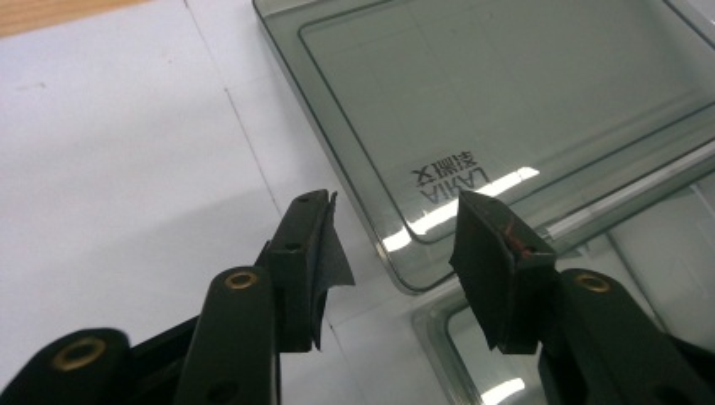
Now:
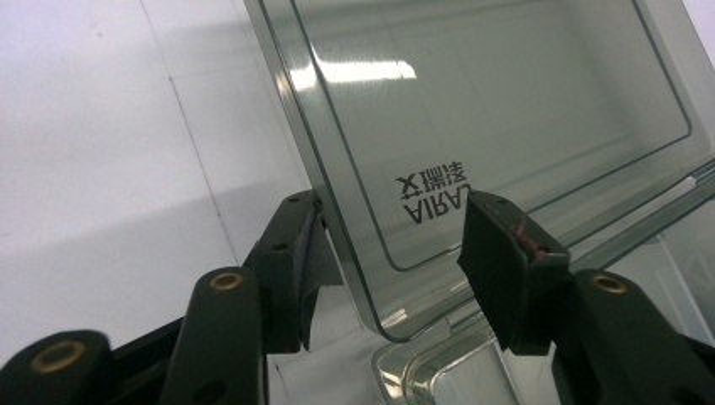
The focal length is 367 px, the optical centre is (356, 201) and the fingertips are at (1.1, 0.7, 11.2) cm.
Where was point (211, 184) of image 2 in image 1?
[265, 174]
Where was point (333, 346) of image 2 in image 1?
[379, 308]
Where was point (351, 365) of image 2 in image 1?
[397, 323]
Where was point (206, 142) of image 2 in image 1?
[259, 139]
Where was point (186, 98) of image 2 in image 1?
[240, 104]
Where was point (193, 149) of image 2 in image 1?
[248, 146]
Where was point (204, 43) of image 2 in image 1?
[250, 55]
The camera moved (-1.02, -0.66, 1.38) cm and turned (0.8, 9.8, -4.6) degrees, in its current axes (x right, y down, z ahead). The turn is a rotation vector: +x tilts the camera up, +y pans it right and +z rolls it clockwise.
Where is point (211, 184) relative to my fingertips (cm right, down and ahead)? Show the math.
Match in image 1: (265, 174)
Lens distortion: small
With the camera's turn undone = (265, 174) rotated by (-0.8, -9.8, 4.6) degrees = (197, 167)
Shift in y = 167 - 184 = -17 px
Pixels from centre = 167 - 201 = -34 px
Depth = (focal length * move down - pixels from centre * move ahead) / shift = (367 * (-0.66) - (-34) * 1.38) / (-17) = (-242.22 - (-46.92)) / (-17) = -195.3 / (-17) = 11.5 cm
Right of the camera = (x - centre x) * depth / focal length = (211 - 356) * 11.5 / 367 = -4.5 cm
Down from the camera = (y - centre y) * depth / focal length = (184 - 201) * 11.5 / 367 = -0.5 cm
Offset = (right, down, depth) - fingertips = (-4.5, -0.5, 11.5) - (1.1, 0.7, 11.2) = (-5.6, -1.2, 0.3) cm
Between the fingers? no
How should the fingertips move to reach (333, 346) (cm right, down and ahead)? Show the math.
Match in image 1: (379, 308)
Lens distortion: small
With the camera's turn undone = (379, 308) rotated by (-0.8, -9.8, 4.6) degrees = (307, 313)
Shift in y = 313 - 346 = -33 px
Pixels from centre = 313 - 201 = 112 px
Depth = (focal length * move down - pixels from centre * move ahead) / shift = (367 * (-0.66) - 112 * 1.38) / (-33) = (-242.22 - 154.56) / (-33) = -396.78 / (-33) = 12.0 cm
Right of the camera = (x - centre x) * depth / focal length = (333 - 356) * 12.0 / 367 = -0.8 cm
Down from the camera = (y - centre y) * depth / focal length = (346 - 201) * 12.0 / 367 = 4.7 cm
Offset = (right, down, depth) - fingertips = (-0.8, 4.7, 12.0) - (1.1, 0.7, 11.2) = (-1.9, 4.0, 0.8) cm
Between the fingers? no
